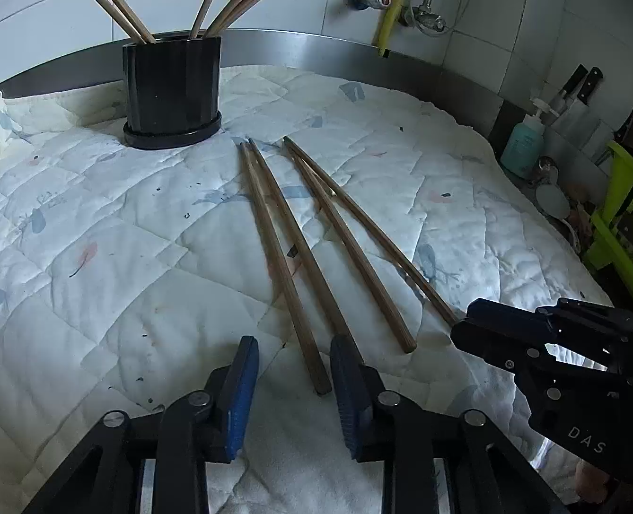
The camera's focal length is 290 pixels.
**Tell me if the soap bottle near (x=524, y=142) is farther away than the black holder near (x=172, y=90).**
yes

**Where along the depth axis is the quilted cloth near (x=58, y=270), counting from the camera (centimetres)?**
about 12.5 centimetres

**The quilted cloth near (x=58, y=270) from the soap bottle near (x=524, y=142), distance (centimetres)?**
about 64.1 centimetres

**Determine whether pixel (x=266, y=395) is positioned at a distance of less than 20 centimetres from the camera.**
yes

